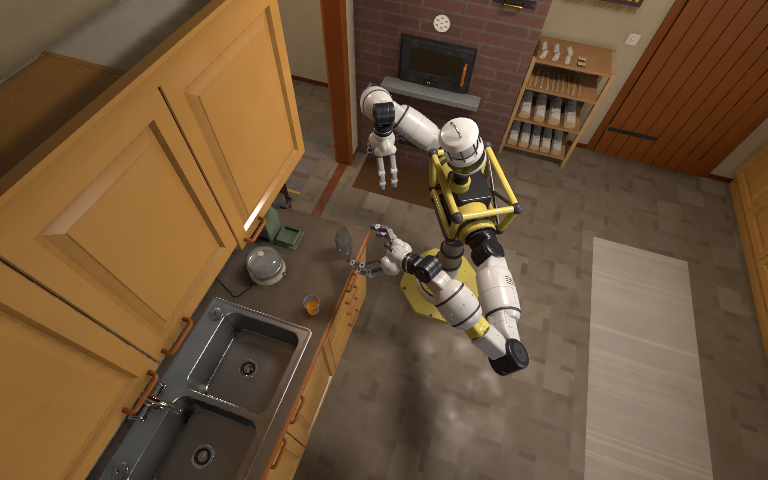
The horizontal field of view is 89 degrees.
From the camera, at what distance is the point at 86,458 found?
0.978 m

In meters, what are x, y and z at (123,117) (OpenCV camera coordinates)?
(-0.527, -0.248, 0.797)

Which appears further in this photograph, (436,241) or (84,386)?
(436,241)

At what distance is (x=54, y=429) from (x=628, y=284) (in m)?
3.325

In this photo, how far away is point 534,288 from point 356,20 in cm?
227.6

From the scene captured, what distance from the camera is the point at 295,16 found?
12.004 ft

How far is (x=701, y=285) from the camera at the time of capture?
9.818 feet

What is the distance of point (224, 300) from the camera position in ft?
6.071

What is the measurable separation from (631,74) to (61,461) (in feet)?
12.921

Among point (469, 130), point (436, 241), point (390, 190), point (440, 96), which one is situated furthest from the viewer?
point (390, 190)

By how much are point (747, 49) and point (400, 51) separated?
2.407m

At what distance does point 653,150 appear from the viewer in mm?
3544

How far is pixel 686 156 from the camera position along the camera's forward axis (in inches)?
137.41

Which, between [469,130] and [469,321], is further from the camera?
[469,130]

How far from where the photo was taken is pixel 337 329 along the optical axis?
210.9cm

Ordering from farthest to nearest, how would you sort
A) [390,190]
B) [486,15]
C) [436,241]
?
[390,190], [436,241], [486,15]

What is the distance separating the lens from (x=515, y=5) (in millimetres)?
2229

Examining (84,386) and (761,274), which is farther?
(761,274)

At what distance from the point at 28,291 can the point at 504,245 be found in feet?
9.536

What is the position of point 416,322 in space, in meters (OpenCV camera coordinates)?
(0.227, 0.577, 2.756)

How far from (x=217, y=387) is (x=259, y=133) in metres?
1.186

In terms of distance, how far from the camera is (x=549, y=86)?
10.255 feet

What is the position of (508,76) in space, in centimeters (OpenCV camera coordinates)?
(83.2, -109.3, 263.2)
